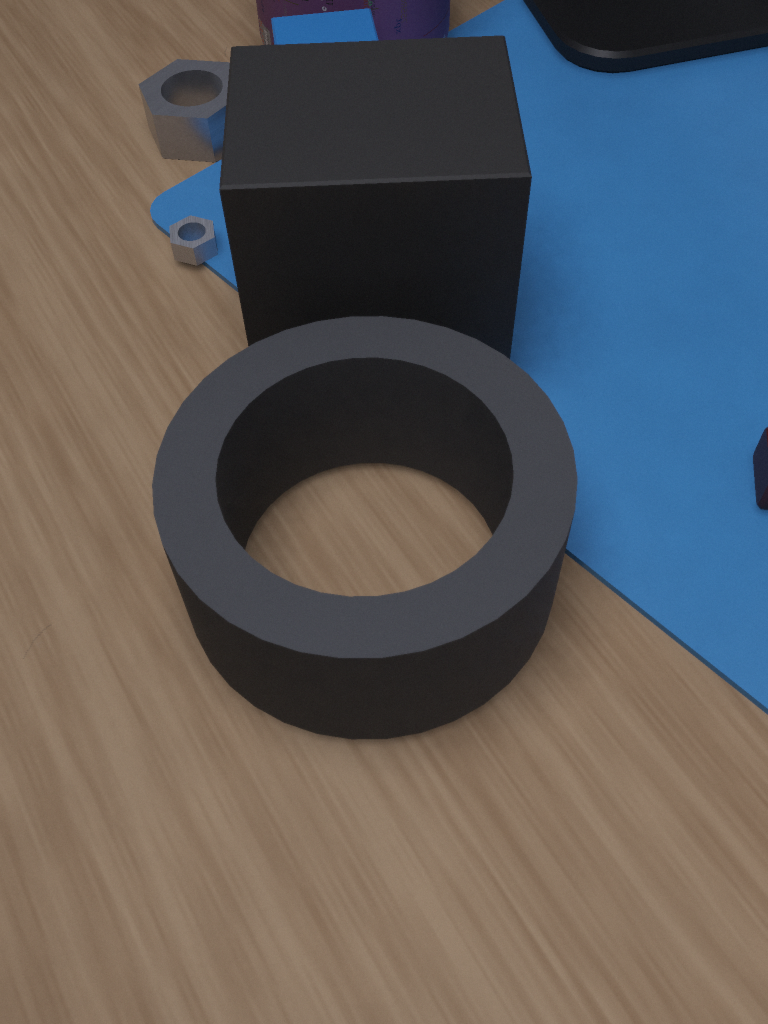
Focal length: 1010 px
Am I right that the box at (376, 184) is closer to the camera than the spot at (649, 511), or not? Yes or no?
yes
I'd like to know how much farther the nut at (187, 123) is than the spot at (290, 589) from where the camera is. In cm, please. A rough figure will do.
roughly 16cm
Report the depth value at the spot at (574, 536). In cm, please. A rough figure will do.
roughly 30cm
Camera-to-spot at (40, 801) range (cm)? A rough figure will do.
roughly 26cm
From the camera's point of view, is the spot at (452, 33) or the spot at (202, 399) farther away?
the spot at (452, 33)
